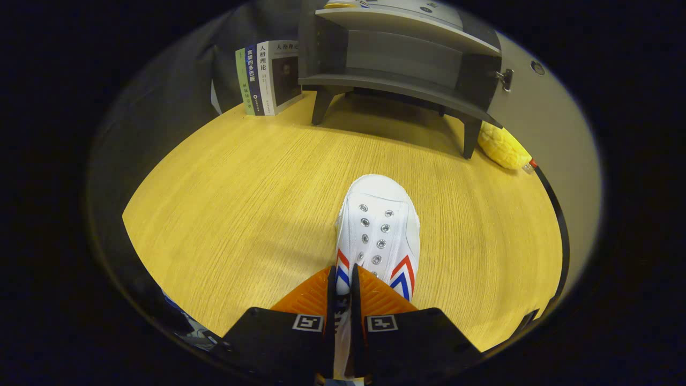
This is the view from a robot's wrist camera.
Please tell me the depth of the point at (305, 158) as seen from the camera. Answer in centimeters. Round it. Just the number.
26
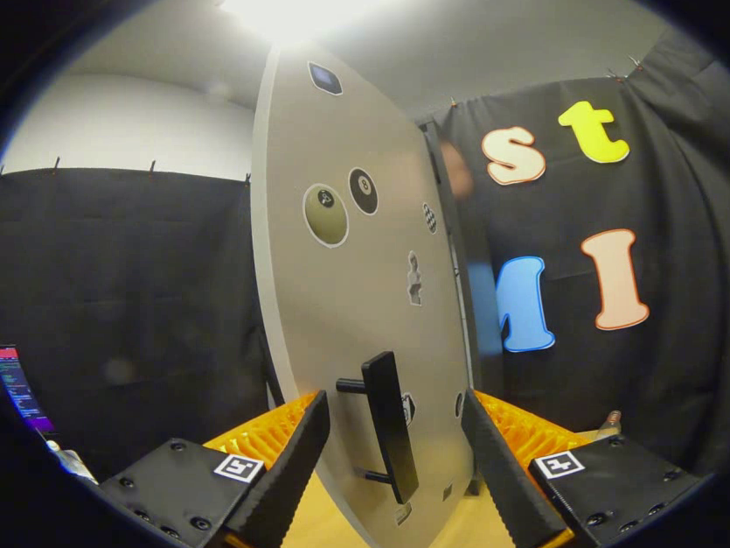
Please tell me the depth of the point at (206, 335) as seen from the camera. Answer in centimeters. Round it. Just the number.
104
